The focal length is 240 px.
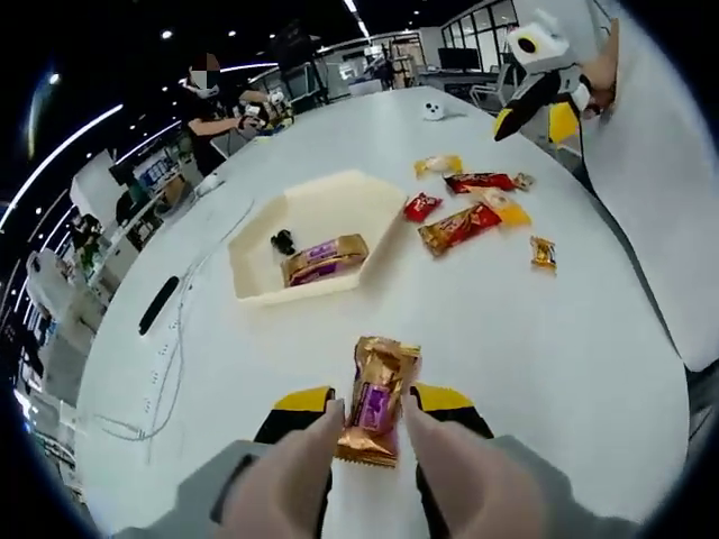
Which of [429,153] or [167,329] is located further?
[429,153]

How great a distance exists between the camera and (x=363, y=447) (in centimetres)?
10.9

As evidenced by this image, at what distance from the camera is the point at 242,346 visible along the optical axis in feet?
0.634

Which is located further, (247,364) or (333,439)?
(247,364)

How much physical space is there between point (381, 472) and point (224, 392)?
0.148 metres

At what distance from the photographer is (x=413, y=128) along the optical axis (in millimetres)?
478

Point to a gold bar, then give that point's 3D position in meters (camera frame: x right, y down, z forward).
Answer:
(376, 400), at (0.005, 0.071, 0.123)

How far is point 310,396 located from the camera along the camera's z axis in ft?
0.305

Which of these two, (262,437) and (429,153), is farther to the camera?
(429,153)

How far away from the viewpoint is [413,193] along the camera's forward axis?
281mm

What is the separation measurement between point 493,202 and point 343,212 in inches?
6.85

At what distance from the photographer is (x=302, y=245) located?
0.257 m

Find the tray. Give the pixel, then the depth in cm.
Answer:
(260, 281), 23.2 cm

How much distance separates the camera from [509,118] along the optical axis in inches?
7.46

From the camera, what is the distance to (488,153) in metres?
0.324

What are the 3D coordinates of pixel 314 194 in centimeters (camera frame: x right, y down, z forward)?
(-7.5, -11.5, 31.3)

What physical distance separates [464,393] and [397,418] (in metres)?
0.045

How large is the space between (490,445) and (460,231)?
187mm

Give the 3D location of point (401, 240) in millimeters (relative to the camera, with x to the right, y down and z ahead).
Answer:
(33, -35, 230)
